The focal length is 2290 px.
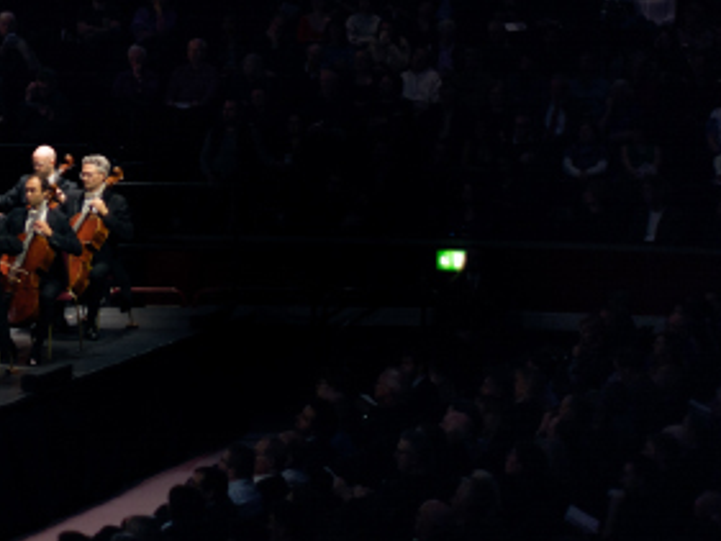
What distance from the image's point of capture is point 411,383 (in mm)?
12423

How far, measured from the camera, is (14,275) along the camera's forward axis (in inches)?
574

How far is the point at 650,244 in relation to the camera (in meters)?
18.4

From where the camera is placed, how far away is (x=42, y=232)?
47.7ft

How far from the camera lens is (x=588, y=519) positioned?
10.7 meters

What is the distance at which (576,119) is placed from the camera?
1874 cm

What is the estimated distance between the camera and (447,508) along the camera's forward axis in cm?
933

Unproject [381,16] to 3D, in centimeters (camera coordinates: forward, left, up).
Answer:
(1962, -17, 216)

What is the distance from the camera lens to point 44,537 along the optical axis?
13792mm

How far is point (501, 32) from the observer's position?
19.1 m
